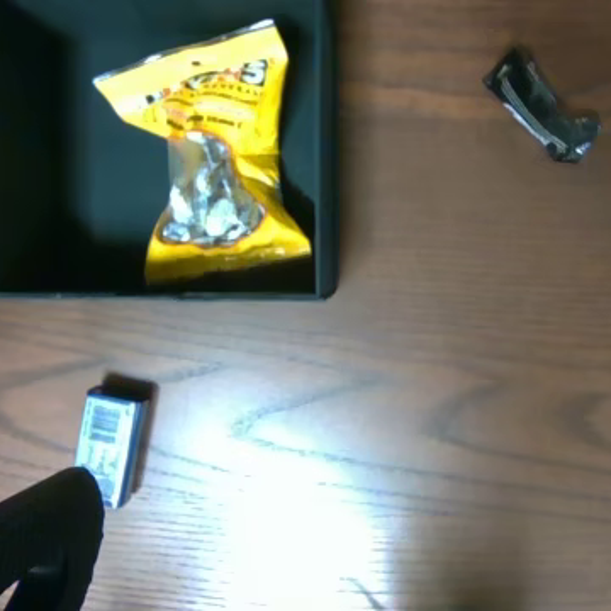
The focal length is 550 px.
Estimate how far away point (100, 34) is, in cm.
37.2
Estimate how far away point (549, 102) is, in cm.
35.6
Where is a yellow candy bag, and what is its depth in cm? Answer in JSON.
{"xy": [199, 94], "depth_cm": 33.1}
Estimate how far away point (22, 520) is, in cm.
7.5
